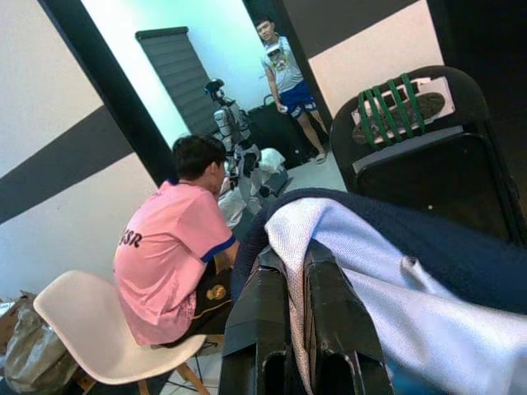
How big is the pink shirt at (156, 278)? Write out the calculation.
Real size ≈ 48.5 cm
Edge pixels: (130, 327), (204, 189)
Size in pixels = √((204 − 130)² + (327 − 189)²) = 157 px
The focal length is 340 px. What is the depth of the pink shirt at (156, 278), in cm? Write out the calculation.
Distance from the camera = focal length × real size / size in pixels = 340 × 48.5 / 157 = 105.0 cm
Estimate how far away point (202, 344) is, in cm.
102.2
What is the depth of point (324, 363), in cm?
6.3
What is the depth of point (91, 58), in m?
1.182
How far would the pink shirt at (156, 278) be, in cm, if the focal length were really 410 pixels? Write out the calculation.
Distance from the camera = focal length × real size / size in pixels = 410 × 48.5 / 157 = 126.7 cm
